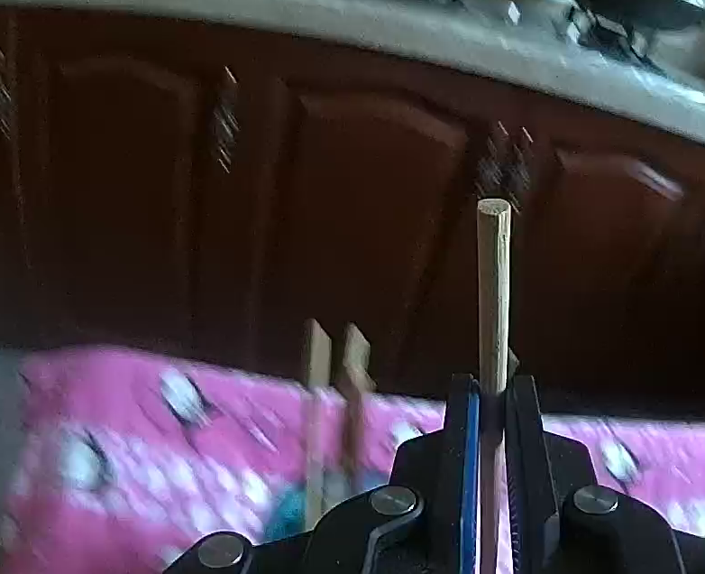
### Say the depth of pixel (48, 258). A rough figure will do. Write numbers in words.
ninety-two centimetres

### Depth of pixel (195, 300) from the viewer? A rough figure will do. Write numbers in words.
ninety-six centimetres

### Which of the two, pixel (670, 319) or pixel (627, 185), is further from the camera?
pixel (670, 319)

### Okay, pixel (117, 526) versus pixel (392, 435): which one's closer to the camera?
pixel (117, 526)

